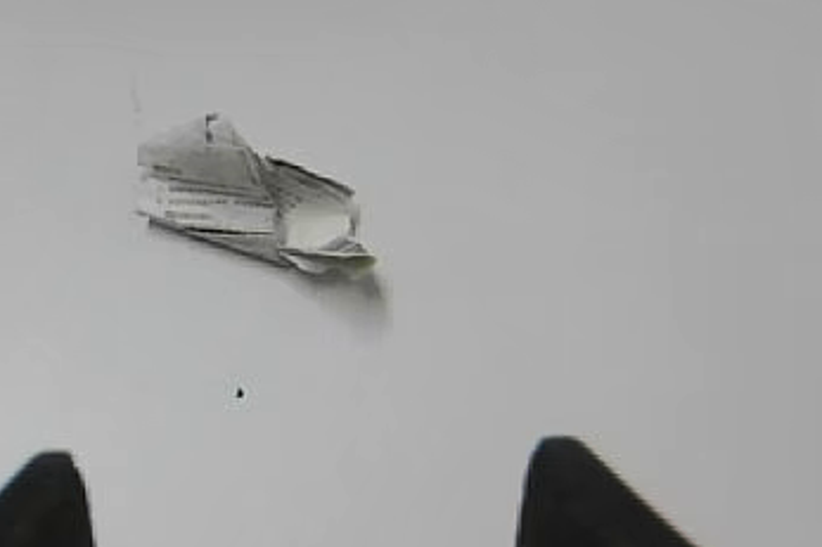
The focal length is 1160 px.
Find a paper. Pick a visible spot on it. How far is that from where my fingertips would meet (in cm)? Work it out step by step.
Where the fingertips would meet: at (310, 535), depth ~ 12.1 cm
Paper: at (249, 200), depth ~ 38.4 cm
Ahead = object depth - fingertip depth = 38.4 - 12.1 = 26.3 cm
Right of the fingertips ~ -2.3 cm
Down from the fingertips ~ -5.6 cm
Straight-line distance = sqrt(ahead**2 + right**2 + down**2) = sqrt(26.3**2 + (-2.3)**2 + (-5.6)**2) = 27.0 cm
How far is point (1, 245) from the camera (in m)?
0.388
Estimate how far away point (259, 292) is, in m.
0.381
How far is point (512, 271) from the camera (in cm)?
38.9
